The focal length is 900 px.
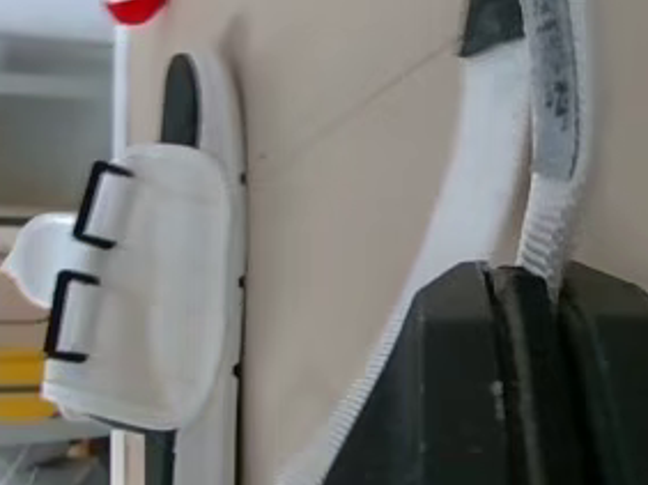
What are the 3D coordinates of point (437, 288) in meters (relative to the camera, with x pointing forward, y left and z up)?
(0.080, -0.010, -0.004)

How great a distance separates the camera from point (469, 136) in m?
0.169

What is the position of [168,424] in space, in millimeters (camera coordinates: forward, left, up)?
(339, 56, -66)

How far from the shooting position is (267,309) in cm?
33.8

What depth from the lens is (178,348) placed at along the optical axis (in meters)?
0.347

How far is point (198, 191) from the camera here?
1.155 ft

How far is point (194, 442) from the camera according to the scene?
1.116ft

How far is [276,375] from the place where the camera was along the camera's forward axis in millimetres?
327

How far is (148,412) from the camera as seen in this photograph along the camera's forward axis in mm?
340

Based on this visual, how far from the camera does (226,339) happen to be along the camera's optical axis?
1.134 feet

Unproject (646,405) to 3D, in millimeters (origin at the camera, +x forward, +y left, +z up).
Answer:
(63, -24, -12)

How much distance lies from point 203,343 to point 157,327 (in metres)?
0.019

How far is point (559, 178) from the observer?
0.281 ft
